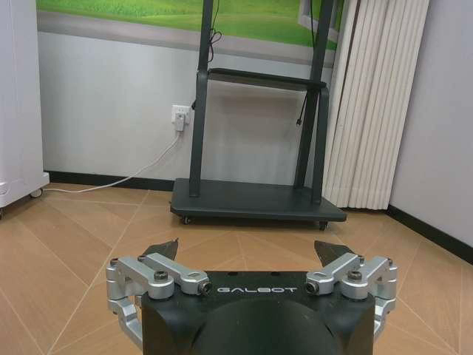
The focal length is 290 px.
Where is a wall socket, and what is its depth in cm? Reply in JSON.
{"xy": [179, 112], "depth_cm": 138.8}
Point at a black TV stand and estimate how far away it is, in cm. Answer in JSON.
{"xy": [197, 197], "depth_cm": 115.3}
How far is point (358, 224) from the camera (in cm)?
130.3
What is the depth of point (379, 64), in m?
1.294
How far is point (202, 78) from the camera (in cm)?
113.2
